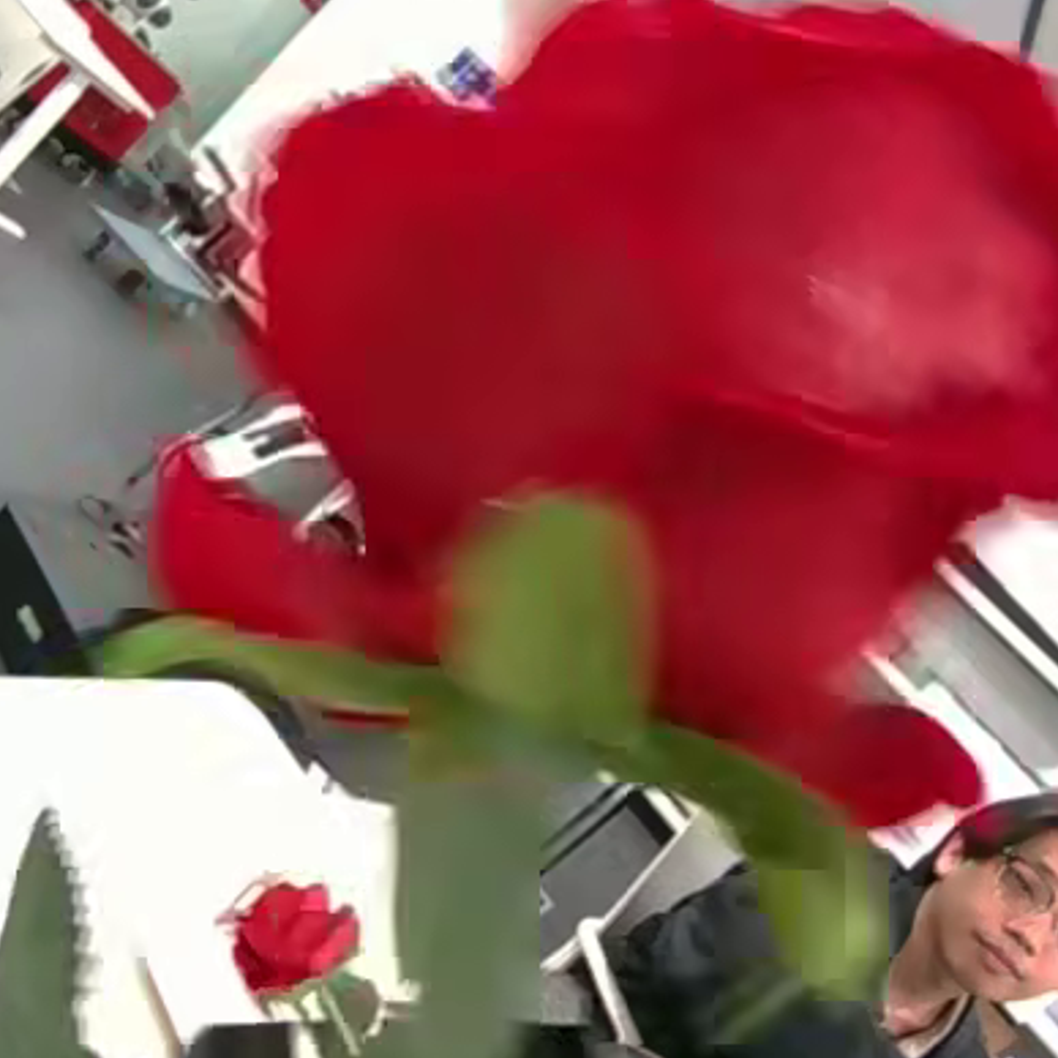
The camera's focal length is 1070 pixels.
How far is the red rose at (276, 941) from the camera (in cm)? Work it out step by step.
Physical size ≈ 7.8 cm
Edges: (236, 962), (343, 908)
Size in pixels = √((343 - 236)² + (962 - 908)²) = 120 px
Depth = focal length · physical size / size in pixels = 1070 · 7.8 / 120 = 69.5 cm
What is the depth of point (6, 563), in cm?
223.9
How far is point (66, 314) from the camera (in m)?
4.247
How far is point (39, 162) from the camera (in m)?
5.672
